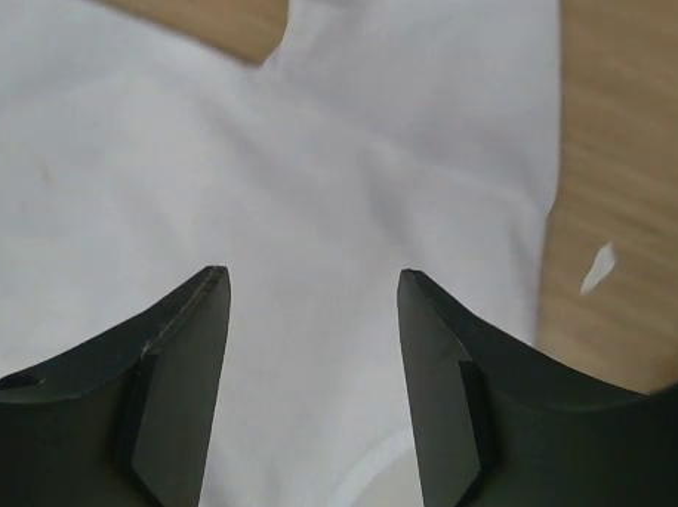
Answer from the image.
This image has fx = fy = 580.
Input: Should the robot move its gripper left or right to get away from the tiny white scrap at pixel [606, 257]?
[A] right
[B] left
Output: [B] left
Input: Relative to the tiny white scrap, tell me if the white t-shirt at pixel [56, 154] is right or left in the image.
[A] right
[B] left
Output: [B] left
